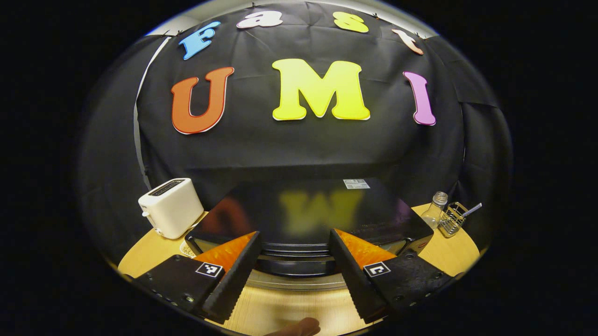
Question: Looking at this photo, what's the depth of pixel (422, 185) (inches)?
Answer: Around 18.6 in.

Question: Give the depth of pixel (195, 207) relative to the camera. In inches, please.
Answer: Around 16.6 in.

Question: how far pixel (256, 227) from pixel (195, 207)
In inches, please.
Answer: Around 16.1 in.

Question: Let me know the depth of pixel (414, 204). In inches, please.
Answer: Around 18.8 in.

Question: What is the depth value of pixel (223, 176) (inches)?
Answer: Around 19.6 in.

Question: How far off is pixel (422, 185) from pixel (293, 83) (inches)?
Answer: Around 27.0 in.

Question: Estimate how far from the lens pixel (293, 83) is. In inches, please.
Answer: Around 16.8 in.

Question: Which of the two, pixel (337, 200) or pixel (256, 227), is further from the camera?
Answer: Pixel (337, 200).

